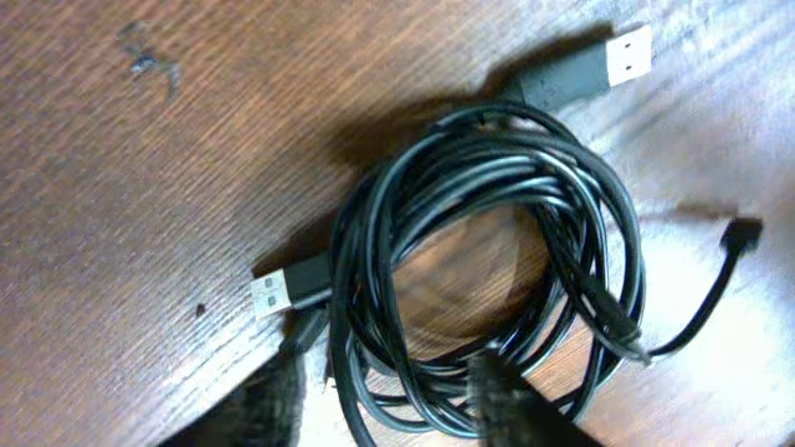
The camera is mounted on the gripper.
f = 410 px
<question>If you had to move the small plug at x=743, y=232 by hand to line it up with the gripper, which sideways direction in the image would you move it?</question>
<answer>left</answer>
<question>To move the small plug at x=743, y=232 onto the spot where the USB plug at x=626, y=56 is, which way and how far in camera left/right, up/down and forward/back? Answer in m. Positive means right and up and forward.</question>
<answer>(-0.073, +0.051, -0.046)</answer>
